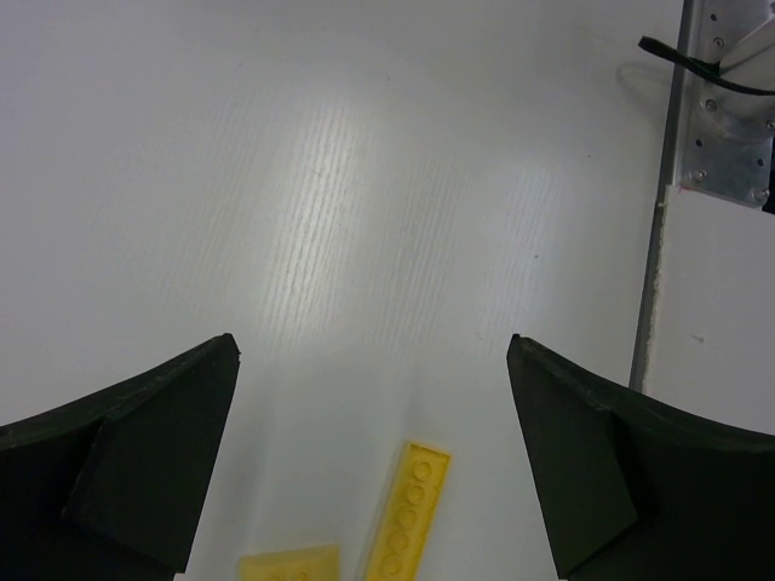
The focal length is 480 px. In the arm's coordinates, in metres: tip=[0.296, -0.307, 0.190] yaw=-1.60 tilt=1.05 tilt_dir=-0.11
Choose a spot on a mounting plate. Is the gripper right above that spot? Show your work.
Mounting plate: pixel (727, 109)
Spot straight below the gripper: (346, 362)
Error right in the image ≈ 0.312 m
Error up in the image ≈ 0.205 m
Image right, in the arm's axes = (cos(yaw), sin(yaw)) = (cos(-1.60), sin(-1.60)) = (-0.029, -1.000)
Image up, in the arm's axes = (-sin(yaw), cos(yaw)) = (1.000, -0.029)
Move = error right × image right + error up × image up = 0.312 × (-0.029, -1.000) + 0.205 × (1.000, -0.029) = (0.196, -0.318) m
New position = tip + move = (0.296, -0.307) + (0.196, -0.318) = (0.492, -0.625) m
Distance to move = √(0.196² + (-0.318)²) = 0.374 m
Lined up (within 0.02 m)? 0.374 ≥ 0.02, so no
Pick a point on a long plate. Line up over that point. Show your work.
Long plate: pixel (408, 515)
Spot straight below the gripper: (346, 362)
Error right in the image ≈ 0.042 m
Error up in the image ≈ -0.101 m
Image right, in the arm's axes = (cos(yaw), sin(yaw)) = (cos(-1.60), sin(-1.60)) = (-0.029, -1.000)
Image up, in the arm's axes = (-sin(yaw), cos(yaw)) = (1.000, -0.029)
Move = error right × image right + error up × image up = 0.042 × (-0.029, -1.000) + (-0.101) × (1.000, -0.029) = (-0.102, -0.039) m
New position = tip + move = (0.296, -0.307) + (-0.102, -0.039) = (0.194, -0.346) m
Distance to move = √((-0.102)² + (-0.039)²) = 0.109 m
Lined up before moving (within 0.02 m)? 0.109 ≥ 0.02, so no
